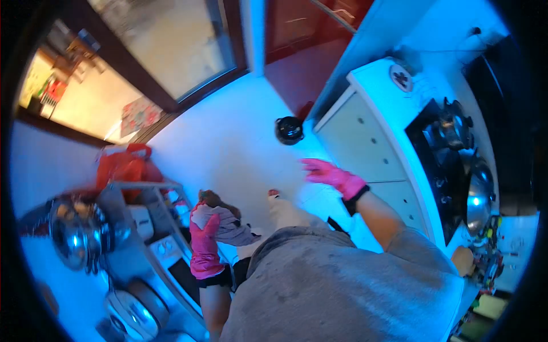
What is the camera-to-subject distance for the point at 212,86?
5.269 ft

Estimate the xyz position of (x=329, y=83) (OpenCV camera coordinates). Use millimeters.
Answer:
(254, -408, 765)

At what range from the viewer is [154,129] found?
4.016ft

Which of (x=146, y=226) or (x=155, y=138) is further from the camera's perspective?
(x=155, y=138)

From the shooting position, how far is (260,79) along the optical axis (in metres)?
1.293

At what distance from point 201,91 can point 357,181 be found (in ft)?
5.692

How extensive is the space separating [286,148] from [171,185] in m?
0.908

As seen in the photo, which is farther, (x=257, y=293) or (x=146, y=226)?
(x=146, y=226)

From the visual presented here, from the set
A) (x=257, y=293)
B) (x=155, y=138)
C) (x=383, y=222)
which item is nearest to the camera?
(x=257, y=293)

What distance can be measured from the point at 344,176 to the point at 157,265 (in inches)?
31.70

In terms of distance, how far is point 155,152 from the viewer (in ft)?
3.871

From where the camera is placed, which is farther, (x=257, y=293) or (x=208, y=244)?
(x=208, y=244)

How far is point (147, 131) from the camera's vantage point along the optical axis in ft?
4.015

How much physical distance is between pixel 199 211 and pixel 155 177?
0.968 meters

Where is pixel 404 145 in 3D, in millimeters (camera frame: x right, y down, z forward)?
(515, -87, 574)

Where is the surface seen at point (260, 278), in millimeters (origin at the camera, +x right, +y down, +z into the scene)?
(-28, 178, 237)

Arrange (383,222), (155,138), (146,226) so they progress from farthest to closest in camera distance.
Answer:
(155,138) > (146,226) > (383,222)

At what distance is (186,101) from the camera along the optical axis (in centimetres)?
161.1

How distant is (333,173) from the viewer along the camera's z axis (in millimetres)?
472

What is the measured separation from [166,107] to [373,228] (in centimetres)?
202.5

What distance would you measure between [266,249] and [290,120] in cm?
96.6

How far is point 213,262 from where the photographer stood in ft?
1.181

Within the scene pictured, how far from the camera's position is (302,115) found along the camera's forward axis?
120.4cm
